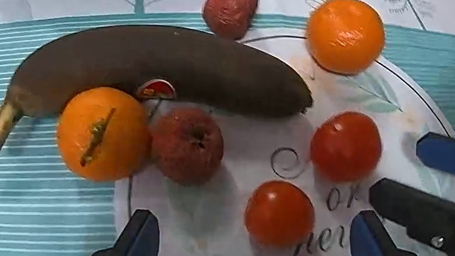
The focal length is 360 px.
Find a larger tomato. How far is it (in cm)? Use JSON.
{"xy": [345, 145], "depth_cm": 15.3}
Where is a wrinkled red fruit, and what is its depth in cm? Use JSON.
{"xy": [187, 145], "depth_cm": 13.7}
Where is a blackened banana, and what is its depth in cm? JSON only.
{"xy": [159, 72], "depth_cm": 15.0}
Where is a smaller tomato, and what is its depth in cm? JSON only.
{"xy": [278, 212], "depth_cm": 13.6}
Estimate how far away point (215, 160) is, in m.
0.146
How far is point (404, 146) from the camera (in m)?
0.191
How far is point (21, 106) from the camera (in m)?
0.132
